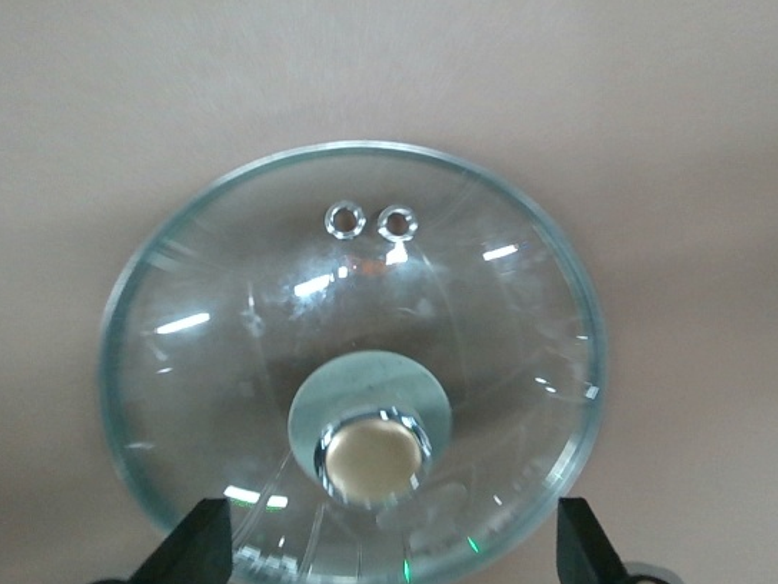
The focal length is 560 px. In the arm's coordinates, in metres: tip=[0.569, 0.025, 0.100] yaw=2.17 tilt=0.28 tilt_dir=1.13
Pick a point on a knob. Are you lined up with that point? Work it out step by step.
Knob: at (376, 461)
Where the gripper would land: (383, 420)
Gap right in the image ≈ -0.004 m
Gap up in the image ≈ -0.017 m
Image right, in the arm's axes = (cos(yaw), sin(yaw)) = (cos(2.17), sin(2.17)) = (-0.564, 0.826)
Image up, in the arm's axes = (-sin(yaw), cos(yaw)) = (-0.826, -0.564)
Move = gap right · image right + gap up · image up = -0.004 · (-0.564, 0.826) + (-0.017) · (-0.826, -0.564) = (0.016, 0.006) m
New position = tip + move = (0.569, 0.025) + (0.016, 0.006) = (0.585, 0.031) m
Distance to move = √(0.016² + 0.006²) = 0.017 m
Lined up (within 0.02 m)? 0.017 < 0.02, so yes
